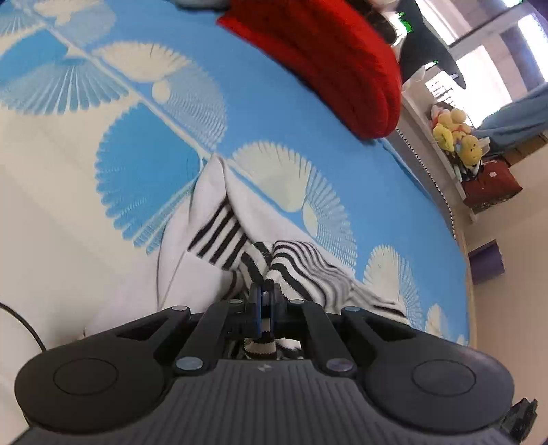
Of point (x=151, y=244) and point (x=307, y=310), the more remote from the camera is point (x=151, y=244).
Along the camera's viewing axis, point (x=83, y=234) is 186 millimetres out.
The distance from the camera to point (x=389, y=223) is 559 millimetres.
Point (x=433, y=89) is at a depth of 1401 millimetres.
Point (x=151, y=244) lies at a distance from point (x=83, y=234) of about 69 millimetres.
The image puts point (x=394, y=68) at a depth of 511 millimetres.
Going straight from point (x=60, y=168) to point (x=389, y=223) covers 623 millimetres.
